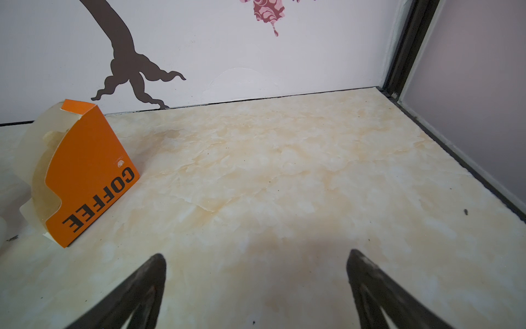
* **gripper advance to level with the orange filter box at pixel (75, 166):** 113 millimeters
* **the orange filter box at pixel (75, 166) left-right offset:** 191 millimeters left
